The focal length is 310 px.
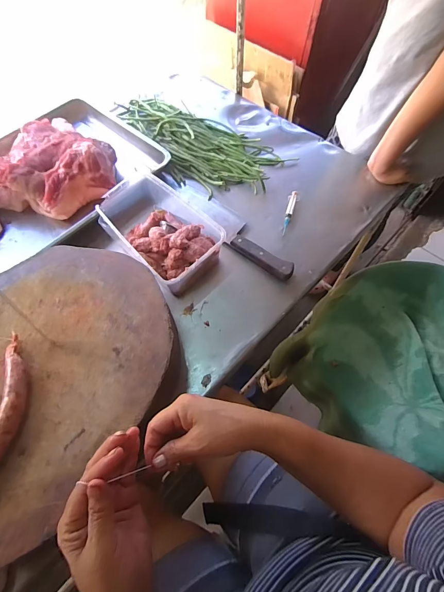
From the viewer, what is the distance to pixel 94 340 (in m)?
0.475

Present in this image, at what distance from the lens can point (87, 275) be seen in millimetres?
531

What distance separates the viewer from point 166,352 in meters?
0.464

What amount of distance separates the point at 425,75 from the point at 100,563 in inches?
33.89

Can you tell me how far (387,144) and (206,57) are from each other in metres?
1.125

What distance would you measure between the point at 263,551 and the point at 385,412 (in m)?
0.349

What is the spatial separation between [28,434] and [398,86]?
0.891 m

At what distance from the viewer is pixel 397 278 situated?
2.603 ft

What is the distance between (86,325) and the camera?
48.8 centimetres

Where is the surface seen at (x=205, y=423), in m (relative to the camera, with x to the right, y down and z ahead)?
(-0.017, 0.131, 0.323)

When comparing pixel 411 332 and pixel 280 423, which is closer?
pixel 280 423

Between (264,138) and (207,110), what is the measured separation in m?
0.191

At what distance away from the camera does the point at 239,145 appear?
30.85 inches

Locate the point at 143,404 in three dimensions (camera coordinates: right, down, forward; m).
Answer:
(-0.106, 0.148, 0.429)

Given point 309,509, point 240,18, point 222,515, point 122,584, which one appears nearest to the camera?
point 122,584

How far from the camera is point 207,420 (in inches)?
12.74

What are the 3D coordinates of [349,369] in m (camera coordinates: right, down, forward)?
(0.268, 0.154, 0.660)

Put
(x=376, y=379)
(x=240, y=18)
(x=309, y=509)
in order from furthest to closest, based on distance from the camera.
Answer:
(x=240, y=18)
(x=376, y=379)
(x=309, y=509)

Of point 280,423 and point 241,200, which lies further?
point 241,200

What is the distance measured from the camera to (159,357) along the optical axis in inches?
18.08

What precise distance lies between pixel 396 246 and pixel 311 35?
95.7 cm

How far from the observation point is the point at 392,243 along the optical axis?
1.510 metres

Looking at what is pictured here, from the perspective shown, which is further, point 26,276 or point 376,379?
point 376,379
